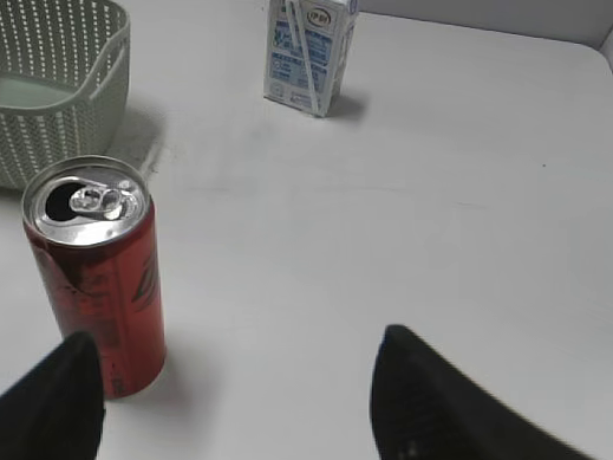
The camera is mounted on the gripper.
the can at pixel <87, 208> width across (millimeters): 50
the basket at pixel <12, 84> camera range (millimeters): 516
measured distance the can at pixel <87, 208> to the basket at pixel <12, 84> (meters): 0.333
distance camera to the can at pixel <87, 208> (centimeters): 24.3
